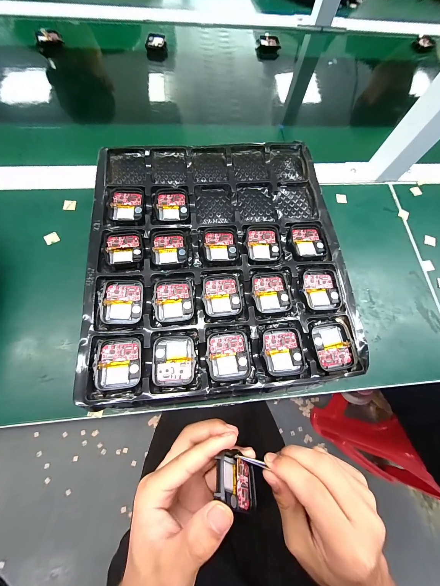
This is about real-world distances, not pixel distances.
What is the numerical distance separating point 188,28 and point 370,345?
704mm

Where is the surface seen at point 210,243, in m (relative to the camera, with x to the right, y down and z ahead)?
(-0.010, -0.054, 0.240)

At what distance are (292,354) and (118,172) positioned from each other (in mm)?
285

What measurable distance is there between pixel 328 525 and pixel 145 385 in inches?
6.56

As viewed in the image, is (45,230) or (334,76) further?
(334,76)

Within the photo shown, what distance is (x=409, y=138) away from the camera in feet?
0.975

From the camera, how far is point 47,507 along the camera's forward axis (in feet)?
2.393

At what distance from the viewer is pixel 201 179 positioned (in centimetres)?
27.2

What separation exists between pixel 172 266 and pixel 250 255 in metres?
0.084

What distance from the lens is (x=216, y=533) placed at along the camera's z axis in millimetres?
146

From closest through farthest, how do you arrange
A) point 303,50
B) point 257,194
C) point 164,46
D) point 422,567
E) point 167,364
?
point 167,364 → point 257,194 → point 164,46 → point 303,50 → point 422,567

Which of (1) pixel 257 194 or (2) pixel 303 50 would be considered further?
(2) pixel 303 50

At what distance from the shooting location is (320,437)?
87.8cm

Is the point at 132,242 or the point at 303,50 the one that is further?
the point at 303,50

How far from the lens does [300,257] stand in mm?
237

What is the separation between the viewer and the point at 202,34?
473 mm

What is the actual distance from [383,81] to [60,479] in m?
1.946

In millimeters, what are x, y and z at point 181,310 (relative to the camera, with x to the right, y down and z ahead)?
(-38, 17, 216)

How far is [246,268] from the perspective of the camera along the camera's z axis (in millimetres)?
228

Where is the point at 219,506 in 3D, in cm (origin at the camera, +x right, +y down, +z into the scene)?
(-0.1, 14.6, 15.1)

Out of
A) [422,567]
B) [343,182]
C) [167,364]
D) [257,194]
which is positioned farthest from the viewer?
[422,567]

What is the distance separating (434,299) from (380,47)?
115.9 centimetres

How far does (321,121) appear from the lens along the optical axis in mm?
1123
